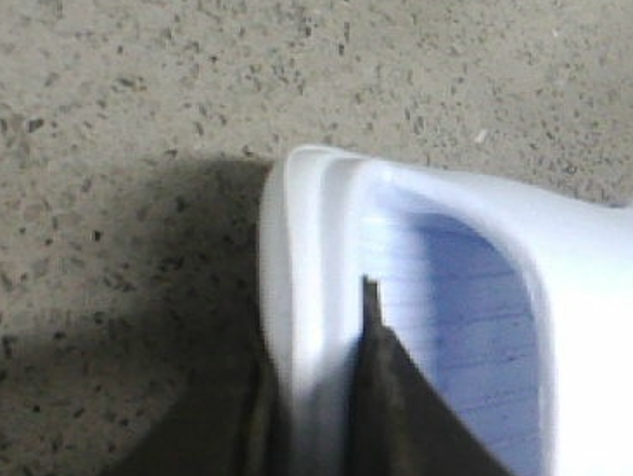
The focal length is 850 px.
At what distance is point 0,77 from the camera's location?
0.14m

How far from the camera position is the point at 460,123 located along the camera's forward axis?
0.752 feet

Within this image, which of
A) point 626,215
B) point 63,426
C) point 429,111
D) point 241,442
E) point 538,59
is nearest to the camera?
point 241,442

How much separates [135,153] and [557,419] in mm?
90

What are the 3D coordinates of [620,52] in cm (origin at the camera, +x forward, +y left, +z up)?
(30.6, -11.0, 6.7)

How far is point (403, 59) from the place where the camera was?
219 mm

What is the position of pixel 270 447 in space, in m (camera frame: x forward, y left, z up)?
(0.105, 0.006, -0.025)

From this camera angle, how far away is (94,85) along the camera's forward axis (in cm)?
15.6

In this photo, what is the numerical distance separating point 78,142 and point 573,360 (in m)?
0.10

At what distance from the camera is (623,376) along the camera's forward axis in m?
0.16

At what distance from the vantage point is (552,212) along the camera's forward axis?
0.530 ft

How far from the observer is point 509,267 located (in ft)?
0.55

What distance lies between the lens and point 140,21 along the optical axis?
0.545 ft

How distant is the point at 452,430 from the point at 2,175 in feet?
0.29

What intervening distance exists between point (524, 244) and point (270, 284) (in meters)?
0.05

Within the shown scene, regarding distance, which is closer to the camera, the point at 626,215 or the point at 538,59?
the point at 626,215

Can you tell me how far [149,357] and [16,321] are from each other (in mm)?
24

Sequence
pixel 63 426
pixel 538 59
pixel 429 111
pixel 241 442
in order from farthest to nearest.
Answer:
pixel 538 59 > pixel 429 111 > pixel 63 426 > pixel 241 442

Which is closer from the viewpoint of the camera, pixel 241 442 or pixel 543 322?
pixel 241 442

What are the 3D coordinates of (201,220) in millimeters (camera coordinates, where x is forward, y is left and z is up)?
(165, 22, 3)

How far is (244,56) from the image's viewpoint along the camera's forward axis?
0.18 meters

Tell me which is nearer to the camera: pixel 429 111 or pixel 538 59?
pixel 429 111

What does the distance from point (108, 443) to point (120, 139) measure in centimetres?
5.4
